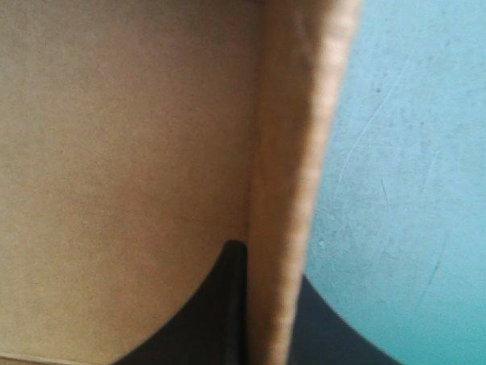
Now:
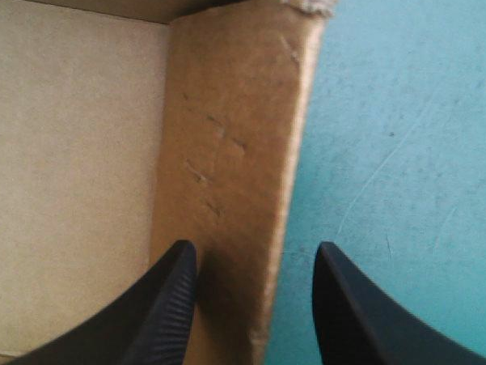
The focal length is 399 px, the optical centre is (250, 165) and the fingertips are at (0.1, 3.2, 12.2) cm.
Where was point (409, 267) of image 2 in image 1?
[404, 208]
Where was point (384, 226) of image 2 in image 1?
[379, 172]
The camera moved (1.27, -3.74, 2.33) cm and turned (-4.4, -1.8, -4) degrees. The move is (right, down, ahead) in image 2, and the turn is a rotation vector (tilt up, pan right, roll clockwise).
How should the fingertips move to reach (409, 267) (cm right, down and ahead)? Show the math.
In image 1: (404, 208)
Lens distortion: small
Corrected for the turn = (404, 208) rotated by (4.4, 1.8, 4) degrees = (415, 189)
Shift in y = 189 - 267 = -78 px
Pixels from centre = 189 - 165 = 24 px
Depth = (focal length × move down - pixels from centre × move ahead) / shift = (399 × (-3.74) - 24 × 2.33) / (-78) = (-1492.26 - 55.92) / (-78) = -1548.18 / (-78) = 19.8 cm
Right of the camera = (x - centre x) × depth / focal length = (409 - 250) × 19.8 / 399 = 7.9 cm
Down from the camera = (y - centre y) × depth / focal length = (267 - 165) × 19.8 / 399 = 5.1 cm
Offset = (right, down, depth) - fingertips = (7.9, 5.1, 19.8) - (0.1, 3.2, 12.2) = (7.8, 1.9, 7.6) cm
Between the fingers? no
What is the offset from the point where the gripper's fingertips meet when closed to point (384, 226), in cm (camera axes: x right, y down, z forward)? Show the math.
In image 1: (379, 172)
Lens distortion: small
Corrected for the turn = (379, 172) rotated by (4.4, 1.8, 4) degrees = (393, 151)
Shift in y = 151 - 226 = -75 px
Pixels from centre = 151 - 165 = -14 px
Depth = (focal length × move down - pixels from centre × move ahead) / shift = (399 × (-3.74) - (-14) × 2.33) / (-75) = (-1492.26 - (-32.62)) / (-75) = -1459.64 / (-75) = 19.5 cm
Right of the camera = (x - centre x) × depth / focal length = (384 - 250) × 19.5 / 399 = 6.5 cm
Down from the camera = (y - centre y) × depth / focal length = (226 - 165) × 19.5 / 399 = 3.0 cm
Offset = (right, down, depth) - fingertips = (6.5, 3.0, 19.5) - (0.1, 3.2, 12.2) = (6.4, -0.2, 7.3) cm
Between the fingers? no
